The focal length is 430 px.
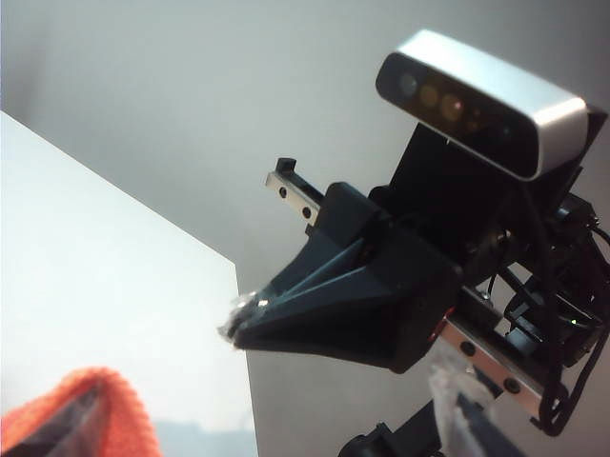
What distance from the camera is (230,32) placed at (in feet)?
3.344

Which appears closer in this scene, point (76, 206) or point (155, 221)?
point (76, 206)

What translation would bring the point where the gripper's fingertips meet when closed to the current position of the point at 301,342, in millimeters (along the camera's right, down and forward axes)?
(5, 3, 62)

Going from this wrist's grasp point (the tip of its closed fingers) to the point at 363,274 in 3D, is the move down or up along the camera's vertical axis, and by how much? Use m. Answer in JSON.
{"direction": "up", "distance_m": 0.020}

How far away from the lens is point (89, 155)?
108.0 centimetres

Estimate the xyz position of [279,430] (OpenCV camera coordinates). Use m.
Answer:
(-0.112, 0.675, 1.455)

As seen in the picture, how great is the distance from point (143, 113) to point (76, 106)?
0.152 m

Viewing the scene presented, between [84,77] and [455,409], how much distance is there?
1.157 metres

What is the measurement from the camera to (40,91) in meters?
1.019

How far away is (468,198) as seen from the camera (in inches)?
7.20

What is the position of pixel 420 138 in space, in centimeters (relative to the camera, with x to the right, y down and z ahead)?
(4.7, -4.0, 18.9)

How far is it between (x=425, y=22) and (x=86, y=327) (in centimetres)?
99.9

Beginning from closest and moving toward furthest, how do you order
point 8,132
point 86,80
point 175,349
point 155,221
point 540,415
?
point 540,415, point 175,349, point 8,132, point 155,221, point 86,80

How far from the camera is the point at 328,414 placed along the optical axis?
145.8 centimetres

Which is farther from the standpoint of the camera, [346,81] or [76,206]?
[346,81]

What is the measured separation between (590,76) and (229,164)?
0.995 metres

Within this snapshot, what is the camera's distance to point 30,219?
0.596m

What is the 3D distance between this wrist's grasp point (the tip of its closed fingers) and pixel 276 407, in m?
1.437

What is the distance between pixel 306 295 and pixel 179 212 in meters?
1.067

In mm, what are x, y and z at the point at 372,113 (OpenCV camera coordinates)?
(154, -302, 1127)

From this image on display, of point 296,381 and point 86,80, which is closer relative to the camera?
point 86,80

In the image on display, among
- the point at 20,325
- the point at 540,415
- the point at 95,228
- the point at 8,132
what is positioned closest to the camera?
the point at 540,415

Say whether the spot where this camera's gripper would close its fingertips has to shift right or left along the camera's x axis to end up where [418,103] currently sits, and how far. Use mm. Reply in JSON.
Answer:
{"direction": "right", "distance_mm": 47}

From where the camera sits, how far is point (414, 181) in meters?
0.197

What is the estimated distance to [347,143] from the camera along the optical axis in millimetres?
1147

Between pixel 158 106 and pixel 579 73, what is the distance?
43.24 inches

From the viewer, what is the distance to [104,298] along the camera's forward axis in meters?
0.561
